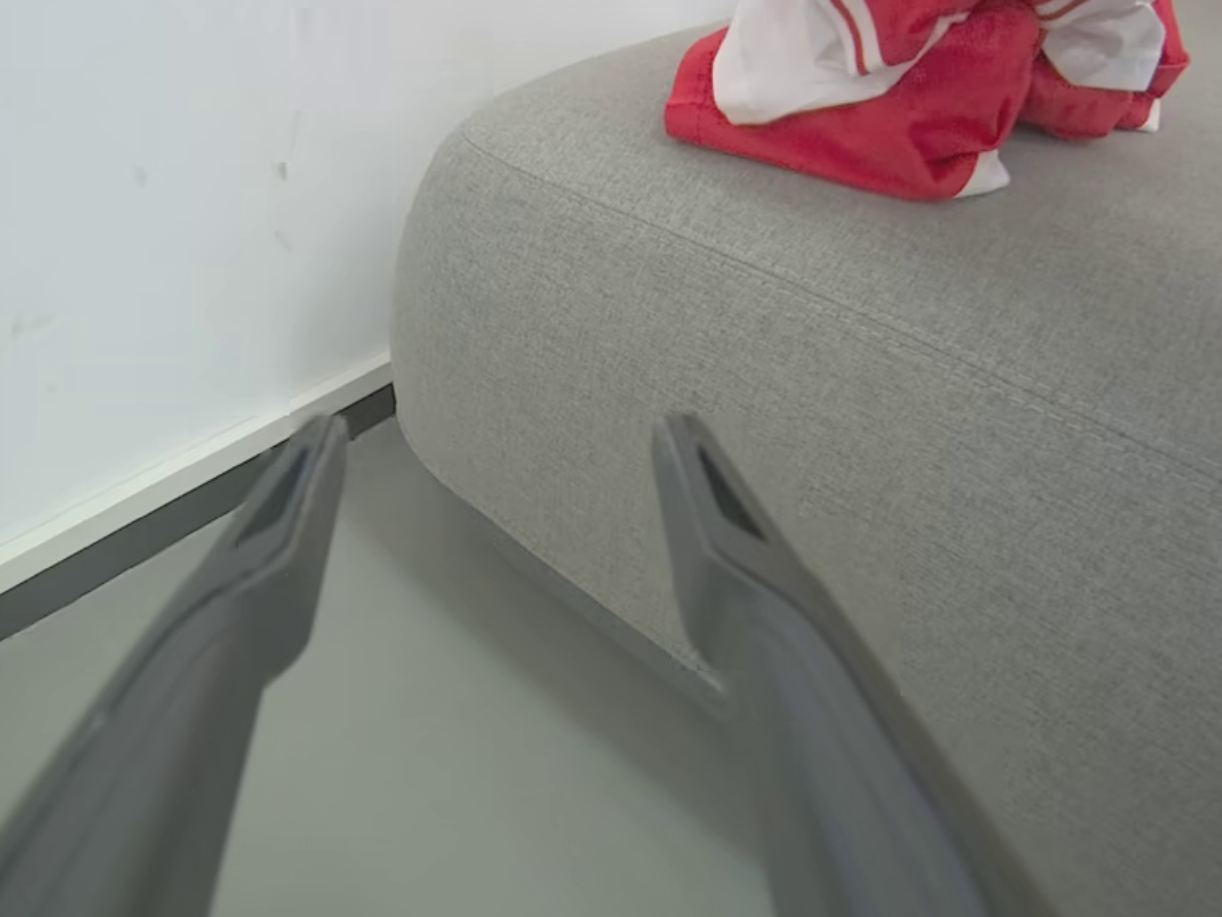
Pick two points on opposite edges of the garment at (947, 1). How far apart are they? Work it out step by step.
Real span: about 18.6 cm
Edges: (742, 1), (1170, 1)
Span in pixels = 1170 - 742 = 428 px
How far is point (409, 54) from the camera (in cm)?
53.2
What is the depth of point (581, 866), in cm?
43.0
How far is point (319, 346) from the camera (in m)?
0.599
